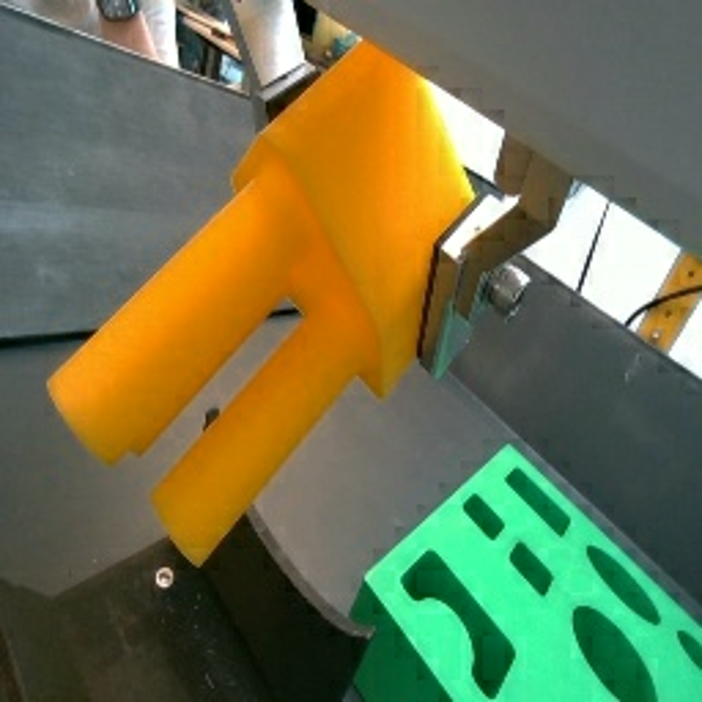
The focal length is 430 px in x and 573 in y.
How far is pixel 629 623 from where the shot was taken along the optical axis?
290mm

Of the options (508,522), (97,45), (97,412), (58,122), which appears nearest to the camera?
(97,412)

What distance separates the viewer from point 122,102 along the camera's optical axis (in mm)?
397

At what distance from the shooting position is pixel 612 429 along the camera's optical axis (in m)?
0.489

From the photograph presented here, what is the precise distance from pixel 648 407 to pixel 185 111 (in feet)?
1.842

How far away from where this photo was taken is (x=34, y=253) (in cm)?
32.3

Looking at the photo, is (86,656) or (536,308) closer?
(86,656)

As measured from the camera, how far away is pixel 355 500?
13.63 inches

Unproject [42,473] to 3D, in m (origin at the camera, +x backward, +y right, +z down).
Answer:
(-0.253, -0.180, 0.055)

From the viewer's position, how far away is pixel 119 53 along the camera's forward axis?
0.402m

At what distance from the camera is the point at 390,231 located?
0.371ft

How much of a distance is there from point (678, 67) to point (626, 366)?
0.520 m

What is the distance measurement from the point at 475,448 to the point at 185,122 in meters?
0.412

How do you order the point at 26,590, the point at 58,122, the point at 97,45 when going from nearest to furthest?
the point at 26,590 → the point at 58,122 → the point at 97,45

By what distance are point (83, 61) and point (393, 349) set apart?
399 millimetres

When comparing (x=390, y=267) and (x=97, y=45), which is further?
(x=97, y=45)

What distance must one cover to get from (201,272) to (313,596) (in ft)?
0.458

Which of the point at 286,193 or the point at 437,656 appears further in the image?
the point at 437,656

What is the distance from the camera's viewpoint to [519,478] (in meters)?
0.380

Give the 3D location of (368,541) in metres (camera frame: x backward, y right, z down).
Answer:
(-0.321, 0.019, 0.107)

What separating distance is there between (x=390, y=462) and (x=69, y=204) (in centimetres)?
32.1

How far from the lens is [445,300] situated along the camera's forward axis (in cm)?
11.8

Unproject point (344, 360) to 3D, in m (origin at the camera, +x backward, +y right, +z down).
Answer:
(-0.121, 0.000, 0.002)
